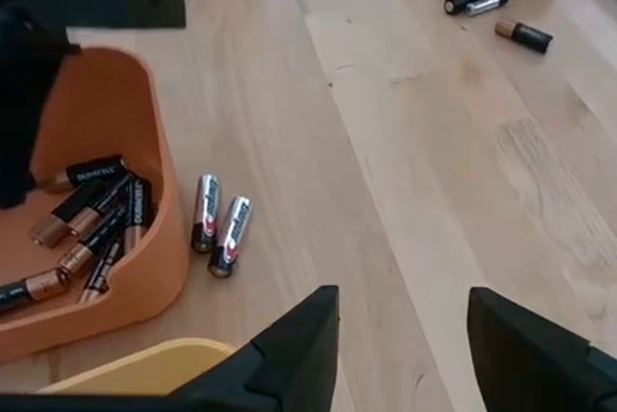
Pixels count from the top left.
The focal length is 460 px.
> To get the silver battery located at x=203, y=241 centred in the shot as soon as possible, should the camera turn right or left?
Left.
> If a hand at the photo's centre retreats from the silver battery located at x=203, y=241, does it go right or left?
Right.
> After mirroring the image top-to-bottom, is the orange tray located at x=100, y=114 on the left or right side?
Left.
